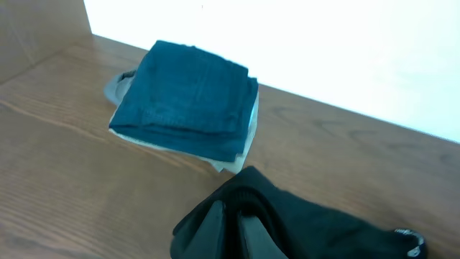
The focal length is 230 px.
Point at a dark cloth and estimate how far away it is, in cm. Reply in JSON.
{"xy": [184, 110], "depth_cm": 44.8}
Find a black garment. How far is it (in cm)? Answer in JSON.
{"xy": [315, 232], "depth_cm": 39.2}
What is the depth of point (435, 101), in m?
0.577
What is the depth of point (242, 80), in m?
0.523
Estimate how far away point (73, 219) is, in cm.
35.1
